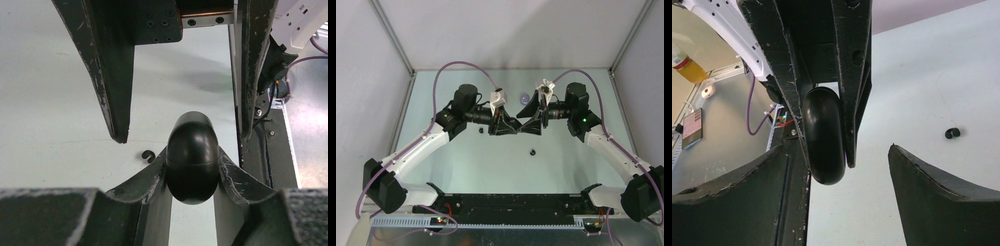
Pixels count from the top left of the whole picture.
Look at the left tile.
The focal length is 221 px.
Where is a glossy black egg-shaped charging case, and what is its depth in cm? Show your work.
Pixel: (192, 157)
Edges: (165, 158), (219, 158)
Size in the image = 219 - 165 = 54 px
True size ~ 2.6 cm
Depth = focal length * true size / size in the image = 221 * 2.6 / 54 = 10.6 cm
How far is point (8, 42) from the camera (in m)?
0.454
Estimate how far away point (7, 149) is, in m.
0.364
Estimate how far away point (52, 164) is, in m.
0.370
